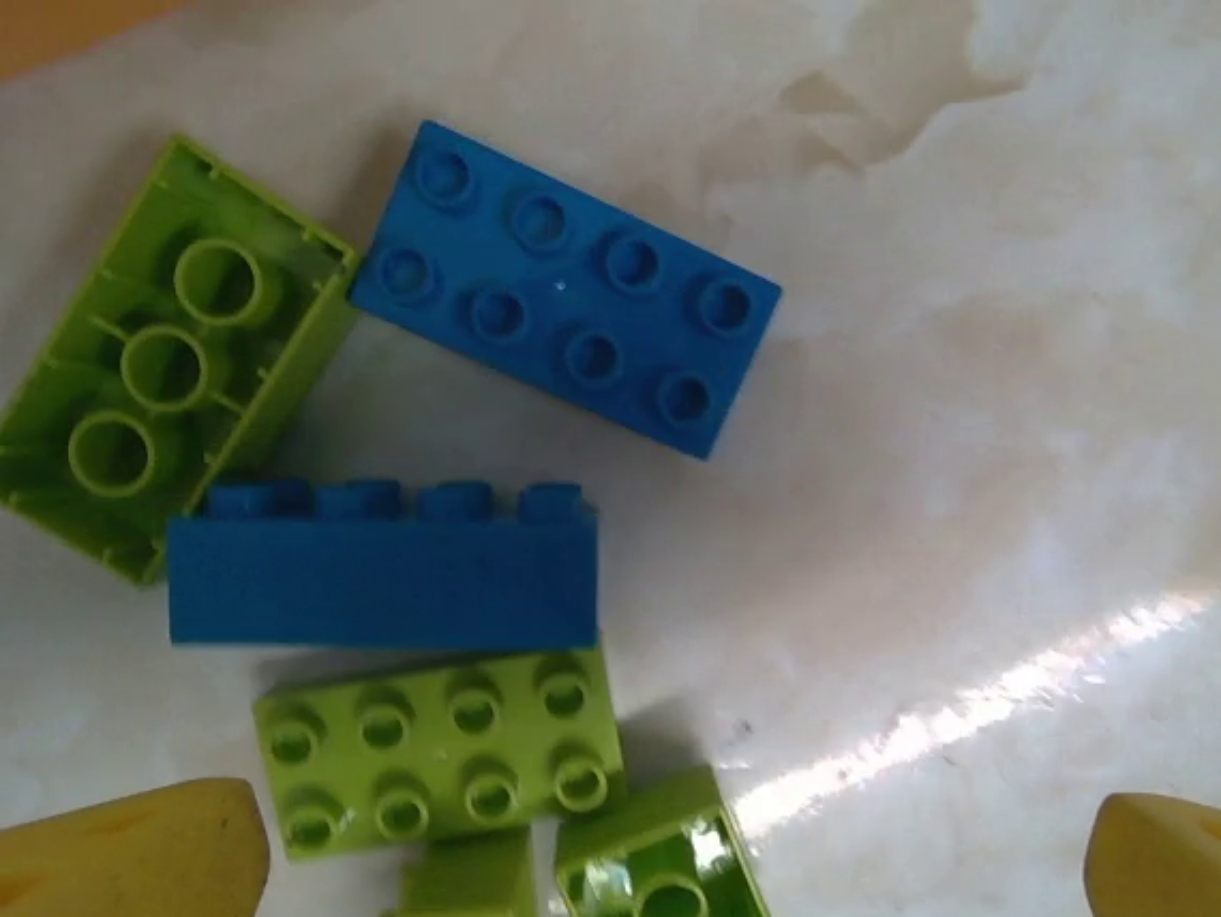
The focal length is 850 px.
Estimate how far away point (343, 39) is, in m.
0.147
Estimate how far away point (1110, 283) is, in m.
0.162
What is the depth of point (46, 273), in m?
0.147
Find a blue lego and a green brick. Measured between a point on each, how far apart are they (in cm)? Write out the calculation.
Blue lego: at (498, 262), depth ~ 13.4 cm
Green brick: at (168, 380), depth ~ 13.7 cm
Gap in the image plane ~ 5.8 cm
Depth gap = 13.7 - 13.4 = 0.3 cm
Straight-line distance = sqrt(gap in the image plane**2 + depth gap**2) = sqrt(5.8**2 + 0.3**2) = 5.8 cm
